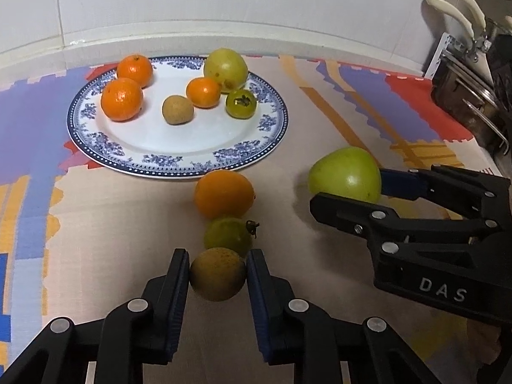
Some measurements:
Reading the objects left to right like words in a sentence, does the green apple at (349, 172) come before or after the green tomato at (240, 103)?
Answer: after
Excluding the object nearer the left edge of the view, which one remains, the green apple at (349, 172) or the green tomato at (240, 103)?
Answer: the green apple
